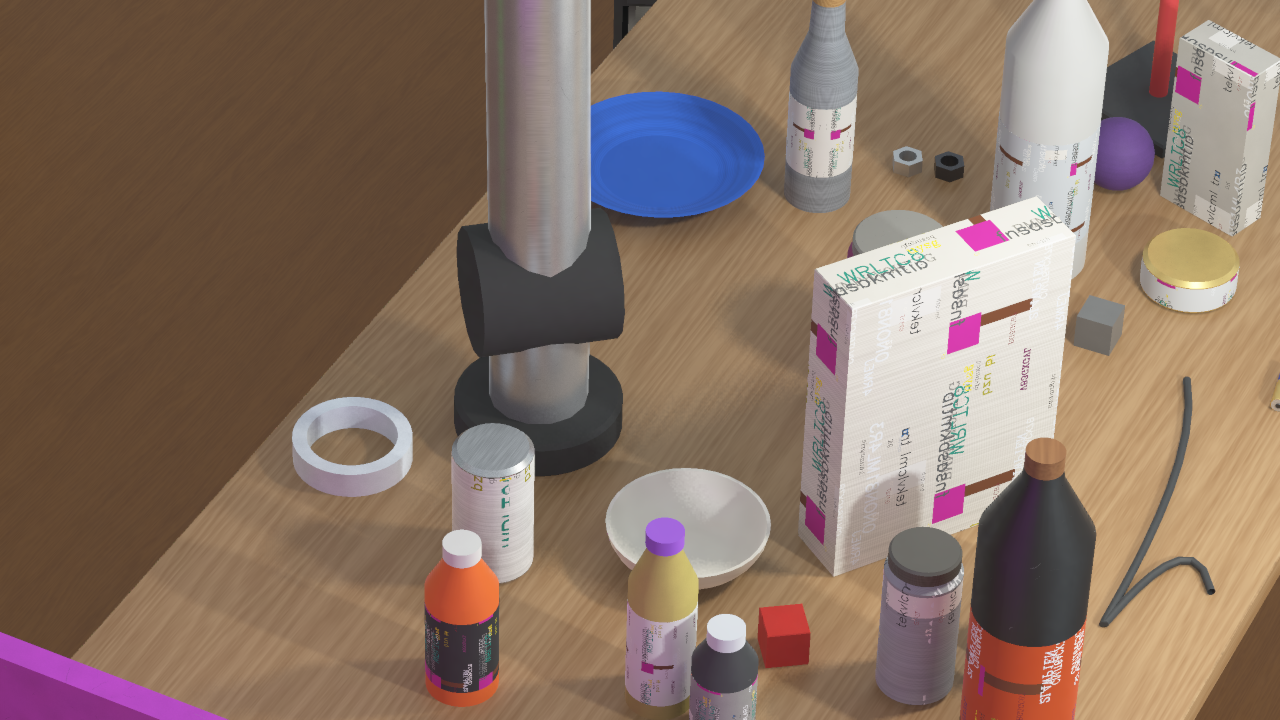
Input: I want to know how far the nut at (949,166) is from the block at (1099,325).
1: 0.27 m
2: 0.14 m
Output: 1
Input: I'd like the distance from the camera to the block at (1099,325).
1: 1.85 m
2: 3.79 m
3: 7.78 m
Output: 2
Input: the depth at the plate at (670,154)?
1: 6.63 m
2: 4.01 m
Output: 2
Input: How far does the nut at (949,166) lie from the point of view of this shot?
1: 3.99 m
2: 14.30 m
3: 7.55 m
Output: 1
